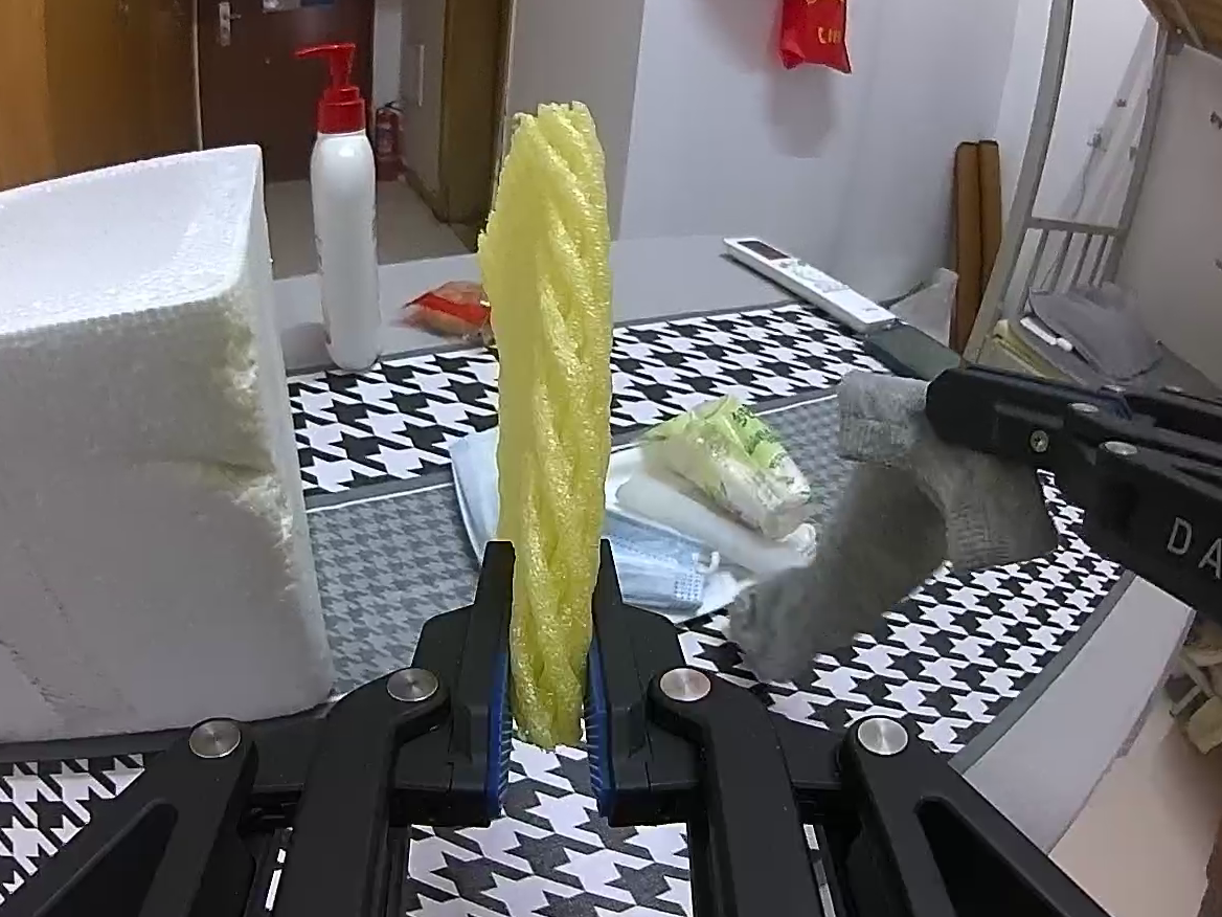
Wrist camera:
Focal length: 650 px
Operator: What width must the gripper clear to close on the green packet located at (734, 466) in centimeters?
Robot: roughly 4.8 centimeters
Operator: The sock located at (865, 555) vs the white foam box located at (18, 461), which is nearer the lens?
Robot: the white foam box
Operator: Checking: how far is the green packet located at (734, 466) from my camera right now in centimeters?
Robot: roughly 28.4 centimeters
